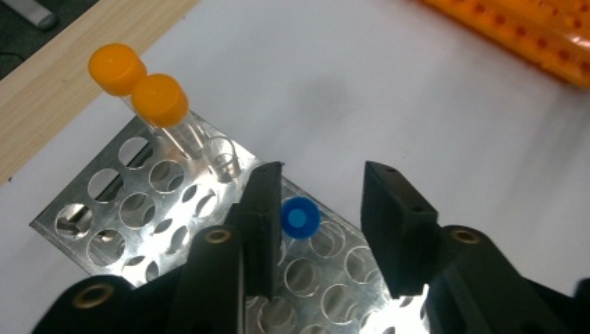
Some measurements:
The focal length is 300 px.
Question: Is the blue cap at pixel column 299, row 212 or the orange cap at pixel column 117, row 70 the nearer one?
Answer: the blue cap

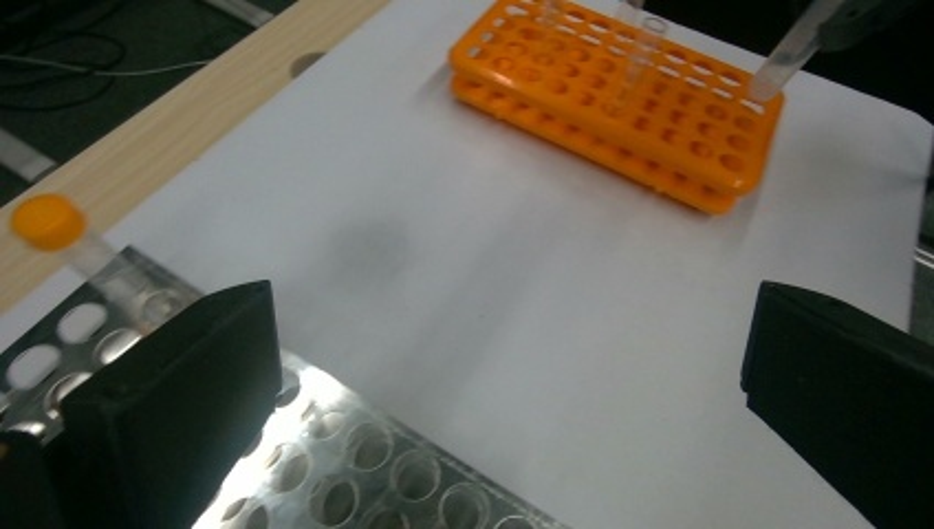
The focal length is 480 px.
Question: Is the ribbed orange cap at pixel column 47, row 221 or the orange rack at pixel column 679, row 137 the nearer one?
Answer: the ribbed orange cap

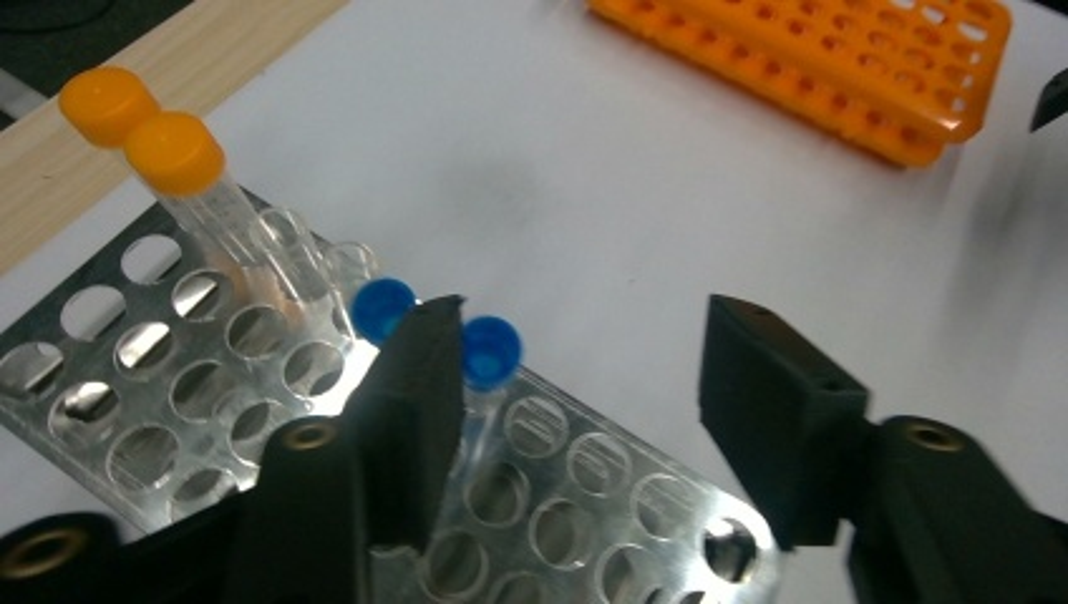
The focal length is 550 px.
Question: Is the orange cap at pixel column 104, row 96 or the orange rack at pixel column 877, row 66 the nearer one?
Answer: the orange cap

